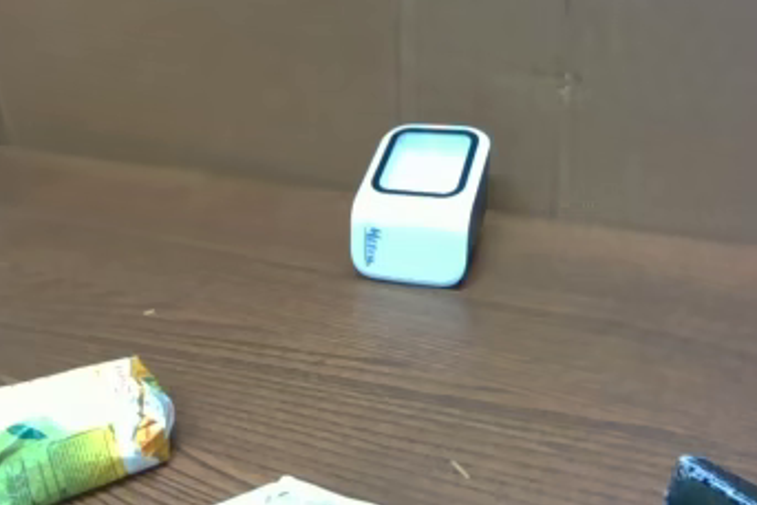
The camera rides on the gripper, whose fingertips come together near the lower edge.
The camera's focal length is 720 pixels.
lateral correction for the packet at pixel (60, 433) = Left.
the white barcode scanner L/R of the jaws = Right.
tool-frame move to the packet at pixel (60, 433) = 12.4 cm to the left, 16.2 cm down, 20.3 cm forward.
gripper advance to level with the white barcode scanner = 41.2 cm.
